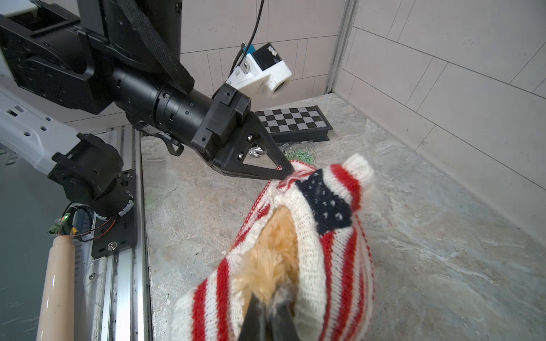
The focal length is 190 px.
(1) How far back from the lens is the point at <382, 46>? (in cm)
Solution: Around 57.9 centimetres.
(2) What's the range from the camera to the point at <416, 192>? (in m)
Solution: Somewhere near 0.458 metres.
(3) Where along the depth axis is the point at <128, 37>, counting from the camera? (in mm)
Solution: Somewhere near 152 millimetres.
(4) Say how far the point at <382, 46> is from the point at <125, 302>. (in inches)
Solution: Somewhere around 33.8 inches.
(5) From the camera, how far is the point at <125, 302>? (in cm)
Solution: Roughly 30.8 centimetres from the viewpoint.
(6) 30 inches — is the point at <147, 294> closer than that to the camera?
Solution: yes
